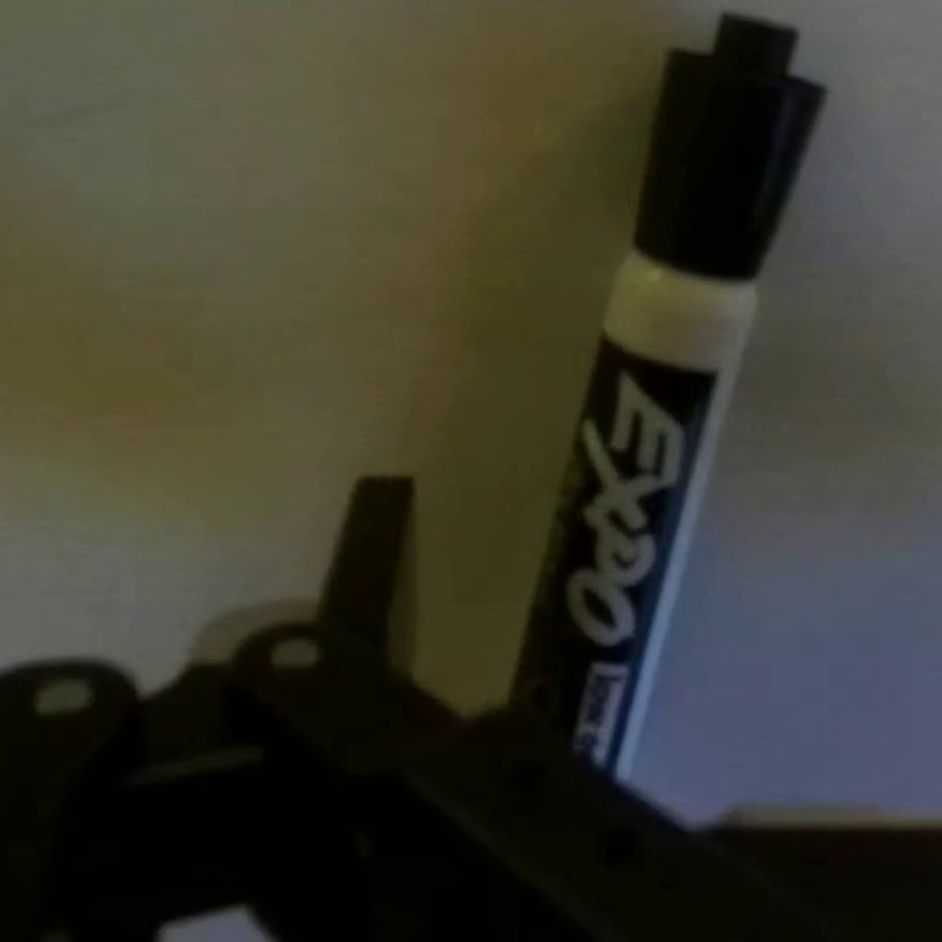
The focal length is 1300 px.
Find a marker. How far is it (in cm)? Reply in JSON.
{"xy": [733, 124], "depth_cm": 14.4}
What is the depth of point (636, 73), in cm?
15.4
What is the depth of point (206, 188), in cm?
15.8
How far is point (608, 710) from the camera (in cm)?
16.6
